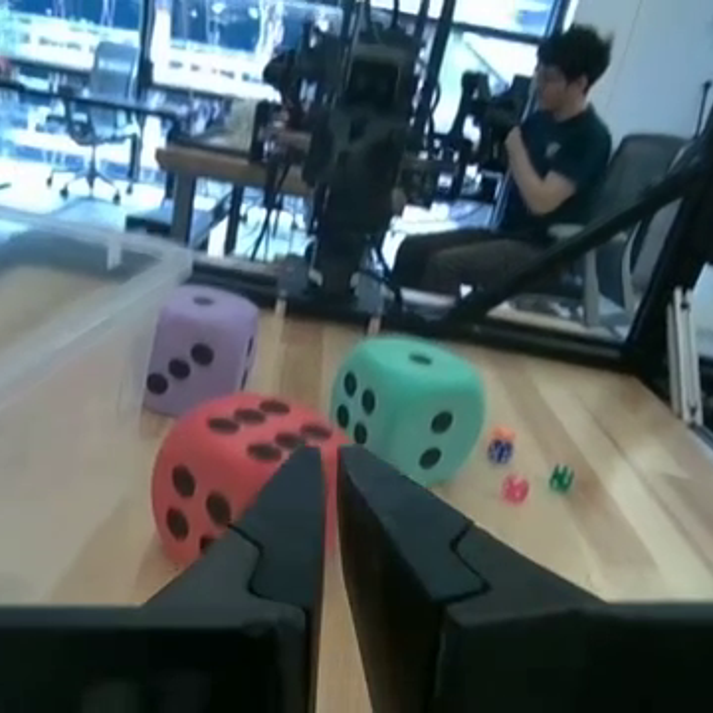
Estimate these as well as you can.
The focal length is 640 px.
- Which side of the photo is the red die @ 230,442 on, right or left?
= left
- Numbering them 1 and 2 from the right in this photo, which gets number 1, the cyan die @ 407,393 or the red die @ 230,442?
= the cyan die
- Is the pink die @ 513,484 more or less of a hazard to an arm working on the left side of the view than to one on the right?
= less
- Assuming the pink die @ 513,484 and the red die @ 230,442 were identical in real size, which would cover more pixels, the pink die @ 513,484 or the red die @ 230,442?
= the red die
- Suppose the red die @ 230,442 were placed in the pink die @ 513,484's spot. Would it appear smaller in the camera image than it does now?
= yes
- Suppose two grippers wait at opposite side edges of the image. Which one, right or left, has the longer reach to the pink die @ 513,484?
= left
